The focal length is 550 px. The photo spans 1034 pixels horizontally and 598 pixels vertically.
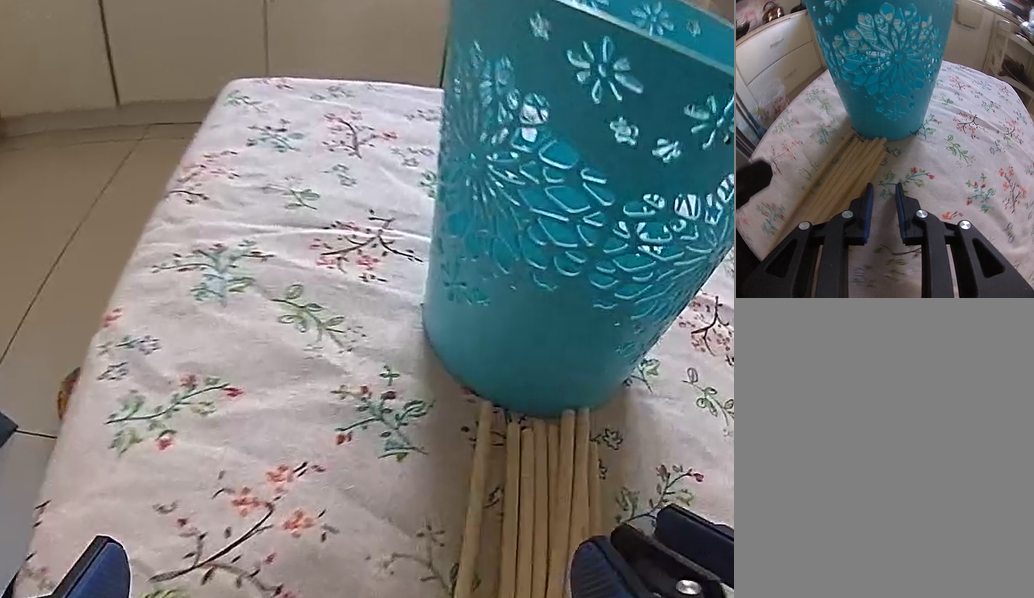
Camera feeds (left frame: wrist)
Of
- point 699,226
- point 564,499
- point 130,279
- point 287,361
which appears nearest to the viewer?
point 699,226

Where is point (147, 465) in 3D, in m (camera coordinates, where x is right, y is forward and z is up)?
(-0.081, 0.183, -0.059)

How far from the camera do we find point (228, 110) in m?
0.37

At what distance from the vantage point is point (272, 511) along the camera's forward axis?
0.578ft

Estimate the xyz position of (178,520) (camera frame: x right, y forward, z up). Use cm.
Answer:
(-6.5, 17.0, -7.4)

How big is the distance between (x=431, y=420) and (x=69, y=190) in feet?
3.67

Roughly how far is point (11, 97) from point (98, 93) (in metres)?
0.26

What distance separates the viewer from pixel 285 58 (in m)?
1.10

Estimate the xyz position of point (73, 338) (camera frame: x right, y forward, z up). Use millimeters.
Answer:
(-462, 777, -49)

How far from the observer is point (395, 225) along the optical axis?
29.6cm

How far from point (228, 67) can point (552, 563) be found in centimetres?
118.1

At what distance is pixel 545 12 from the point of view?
113mm

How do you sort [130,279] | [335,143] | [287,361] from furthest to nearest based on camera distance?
1. [335,143]
2. [130,279]
3. [287,361]

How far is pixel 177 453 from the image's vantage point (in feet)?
0.62

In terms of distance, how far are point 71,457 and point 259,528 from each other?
80 mm

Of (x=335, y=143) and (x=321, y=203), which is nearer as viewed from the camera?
(x=321, y=203)

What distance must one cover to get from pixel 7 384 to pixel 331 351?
72.3 centimetres

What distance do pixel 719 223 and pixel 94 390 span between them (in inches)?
9.11

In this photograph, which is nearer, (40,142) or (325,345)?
(325,345)

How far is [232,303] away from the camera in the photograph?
0.803ft

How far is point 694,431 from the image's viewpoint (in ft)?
0.71

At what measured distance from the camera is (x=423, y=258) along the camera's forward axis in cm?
27.9

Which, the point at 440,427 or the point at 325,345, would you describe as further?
the point at 325,345
